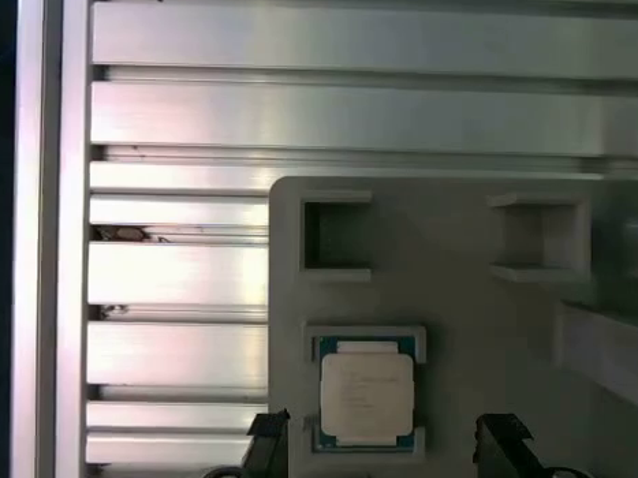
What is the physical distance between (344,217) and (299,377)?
81mm

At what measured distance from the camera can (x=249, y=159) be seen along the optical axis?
272mm

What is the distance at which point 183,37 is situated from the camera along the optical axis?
0.885 feet

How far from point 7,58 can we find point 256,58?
105.2 centimetres

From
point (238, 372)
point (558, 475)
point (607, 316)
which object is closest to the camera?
point (558, 475)

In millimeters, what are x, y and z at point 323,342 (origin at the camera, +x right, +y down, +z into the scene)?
(2, 48, 254)

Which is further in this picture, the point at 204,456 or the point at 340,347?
the point at 204,456

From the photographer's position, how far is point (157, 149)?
0.899ft

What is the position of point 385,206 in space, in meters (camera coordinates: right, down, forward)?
(0.033, -0.016, 0.263)

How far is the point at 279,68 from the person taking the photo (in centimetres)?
26.9

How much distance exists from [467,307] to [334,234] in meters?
0.075

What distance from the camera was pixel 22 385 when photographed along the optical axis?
0.276 metres

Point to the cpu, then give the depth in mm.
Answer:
[366,396], 251 mm

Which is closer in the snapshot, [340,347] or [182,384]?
[340,347]

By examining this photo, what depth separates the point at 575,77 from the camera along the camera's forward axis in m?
0.264

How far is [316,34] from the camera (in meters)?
0.267

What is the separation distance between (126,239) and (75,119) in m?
0.064

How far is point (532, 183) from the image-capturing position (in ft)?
0.861
